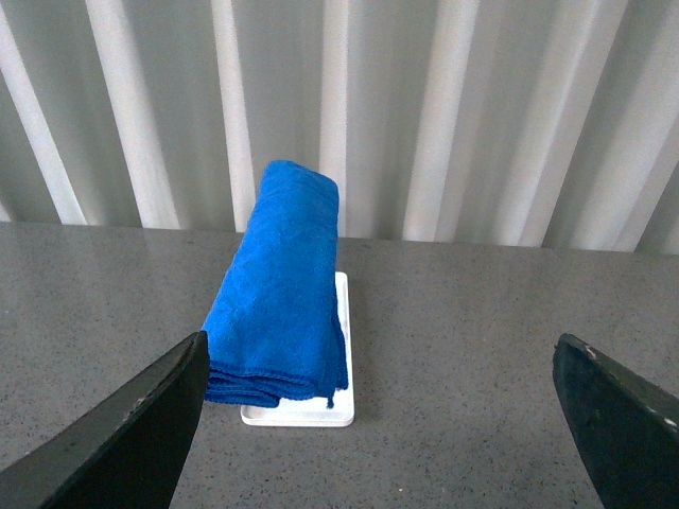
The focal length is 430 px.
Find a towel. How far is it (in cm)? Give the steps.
Position in the image: (280, 292)
Edges: (220, 287), (334, 282)
Apparent size = √((334 − 220)² + (287 − 282)²) = 114 px
Physical size ≈ 9.5 cm
Depth = focal length × physical size ÷ apparent size = 430 × 9.5 ÷ 114 = 35.8 cm
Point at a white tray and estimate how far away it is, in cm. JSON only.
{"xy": [302, 408], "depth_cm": 41.0}
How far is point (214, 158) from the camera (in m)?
0.684
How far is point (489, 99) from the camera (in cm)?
61.2
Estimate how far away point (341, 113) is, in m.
0.600
